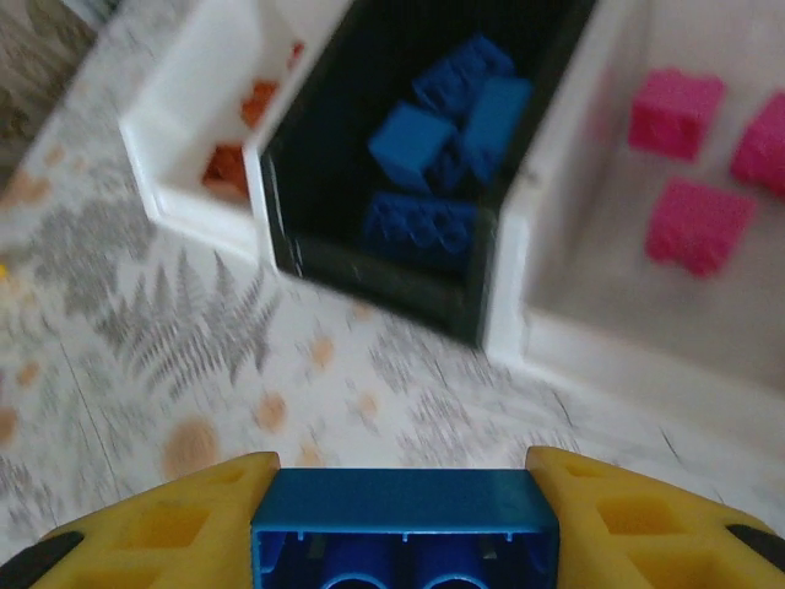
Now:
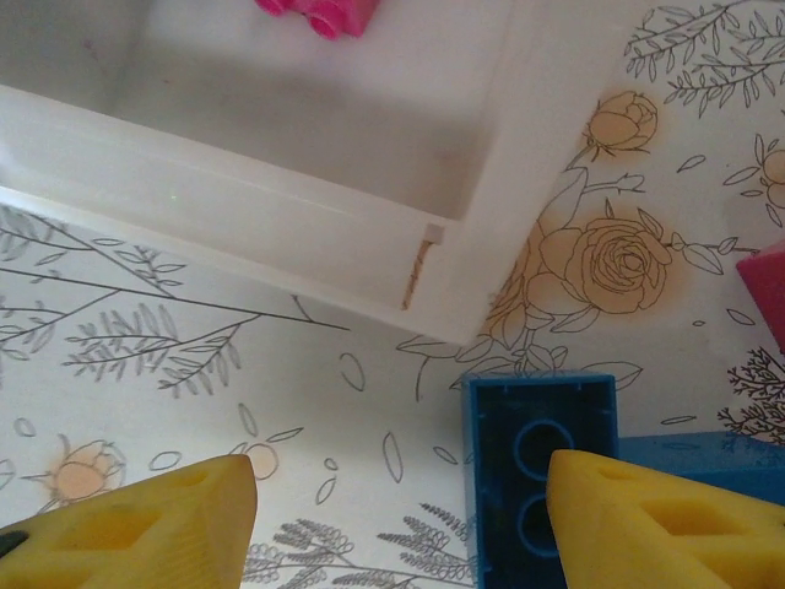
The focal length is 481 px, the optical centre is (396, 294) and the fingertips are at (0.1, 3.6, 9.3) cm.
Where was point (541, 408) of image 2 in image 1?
out of view
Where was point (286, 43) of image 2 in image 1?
[661, 281]
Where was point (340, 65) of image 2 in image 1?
[701, 300]
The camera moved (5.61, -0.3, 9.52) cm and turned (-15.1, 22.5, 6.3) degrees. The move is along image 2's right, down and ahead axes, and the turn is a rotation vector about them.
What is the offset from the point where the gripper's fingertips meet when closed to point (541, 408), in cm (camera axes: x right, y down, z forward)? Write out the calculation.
Same point in image 1: out of view, so can't triangulate
Depth ≈ 10.4 cm
Right of the camera = (x - centre x) * depth / focal length = (541 - 396) * 10.4 / 481 = 3.1 cm
Down from the camera = (y - centre y) * depth / focal length = (408 - 294) * 10.4 / 481 = 2.5 cm
From the fingertips = (right, down, depth) - fingertips = (3.1, 2.5, 10.4) - (0.1, 3.6, 9.3) = (3.0, -1.1, 1.1) cm
Is that point where the fingertips would close? maybe
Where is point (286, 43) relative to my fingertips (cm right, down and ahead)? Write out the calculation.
Same point in image 1: (661, 281)
Lens distortion: small
Corrected for the turn = (661, 281) rotated by (15.1, -22.5, -6.3) degrees = (446, 141)
Disparity in x = 446 - 286 = 160 px
Pixels from centre = 446 - 396 = 50 px
Depth = (focal length * move right - pixels from centre * move ahead) / disparity = (481 * 5.61 - 50 * 9.52) / 160 = (2698.41 - 476) / 160 = 2222.41 / 160 = 13.9 cm
Right of the camera = (x - centre x) * depth / focal length = (286 - 396) * 13.9 / 481 = -3.2 cm
Down from the camera = (y - centre y) * depth / focal length = (43 - 294) * 13.9 / 481 = -7.3 cm
From the fingertips = (right, down, depth) - fingertips = (-3.2, -7.3, 13.9) - (0.1, 3.6, 9.3) = (-3.3, -10.9, 4.6) cm
Is that point where the fingertips would close? no
